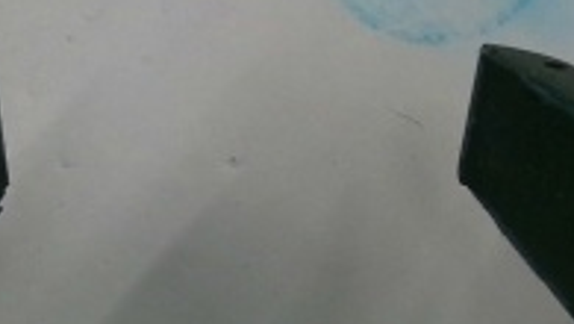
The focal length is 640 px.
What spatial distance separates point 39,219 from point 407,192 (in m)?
0.074

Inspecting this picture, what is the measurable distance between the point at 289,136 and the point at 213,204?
0.85 inches

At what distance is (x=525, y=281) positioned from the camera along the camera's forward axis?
0.121 metres

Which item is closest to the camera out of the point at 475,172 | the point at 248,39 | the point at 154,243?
the point at 475,172

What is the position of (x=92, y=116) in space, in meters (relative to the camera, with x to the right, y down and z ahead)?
(-0.043, -0.010, 0.138)

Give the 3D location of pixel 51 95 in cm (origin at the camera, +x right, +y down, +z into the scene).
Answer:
(-5.4, -1.5, 14.1)

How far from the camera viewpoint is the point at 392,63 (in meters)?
0.143

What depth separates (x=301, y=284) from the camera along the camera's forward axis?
12.1 cm

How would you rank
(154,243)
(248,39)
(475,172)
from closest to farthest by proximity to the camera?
(475,172) → (154,243) → (248,39)

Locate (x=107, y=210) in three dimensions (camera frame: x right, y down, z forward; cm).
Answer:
(-3.7, 1.0, 12.8)

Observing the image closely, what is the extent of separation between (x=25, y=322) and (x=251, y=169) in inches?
2.10

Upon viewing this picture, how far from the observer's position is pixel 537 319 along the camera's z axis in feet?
0.389

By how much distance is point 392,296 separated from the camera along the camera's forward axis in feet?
0.395

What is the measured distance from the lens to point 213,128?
0.447ft

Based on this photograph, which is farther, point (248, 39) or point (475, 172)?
point (248, 39)

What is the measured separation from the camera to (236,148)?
134 mm

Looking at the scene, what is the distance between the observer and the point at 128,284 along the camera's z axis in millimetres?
122

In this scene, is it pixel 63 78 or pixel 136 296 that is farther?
pixel 63 78

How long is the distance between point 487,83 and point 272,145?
0.162 ft

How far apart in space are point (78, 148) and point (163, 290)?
37 millimetres

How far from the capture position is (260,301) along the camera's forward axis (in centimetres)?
12.0

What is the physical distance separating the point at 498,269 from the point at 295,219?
0.037 m

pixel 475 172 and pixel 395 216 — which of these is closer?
pixel 475 172
